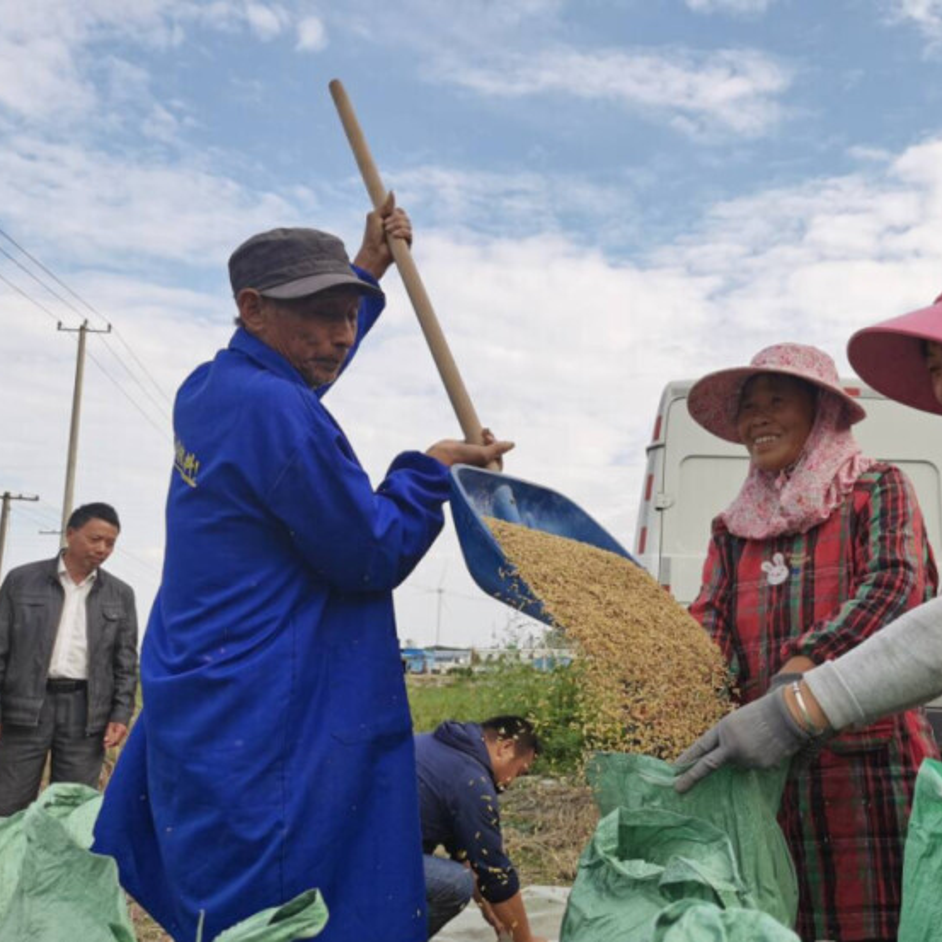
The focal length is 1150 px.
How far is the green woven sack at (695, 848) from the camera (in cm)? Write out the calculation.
Opposite edges: (567, 898), (797, 897)
Physical span ~ 36.7 cm
Span in pixels = sqrt((797 - 567)**2 + (898 - 897)**2) = 230 px
Distance = focal length * physical span / span in pixels = 1150 * 36.7 / 230 = 183.5 cm
